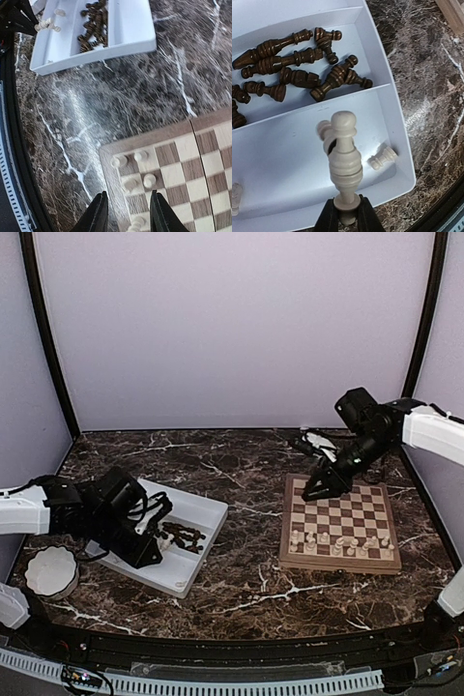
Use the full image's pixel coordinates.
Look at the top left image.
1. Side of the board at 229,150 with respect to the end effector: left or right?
Right
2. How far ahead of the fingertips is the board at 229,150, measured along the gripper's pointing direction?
Approximately 9.9cm
